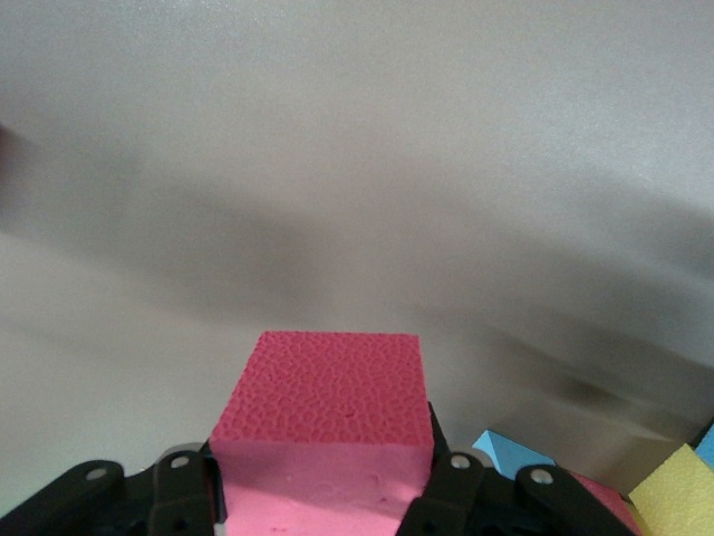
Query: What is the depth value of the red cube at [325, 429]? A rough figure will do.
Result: 11 centimetres.
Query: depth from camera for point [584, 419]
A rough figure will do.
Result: 30 centimetres.
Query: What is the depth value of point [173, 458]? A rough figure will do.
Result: 11 centimetres.
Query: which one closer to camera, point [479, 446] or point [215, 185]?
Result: Point [215, 185].
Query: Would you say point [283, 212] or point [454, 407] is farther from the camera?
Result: Point [454, 407].
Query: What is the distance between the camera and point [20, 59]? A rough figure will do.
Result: 23 centimetres.
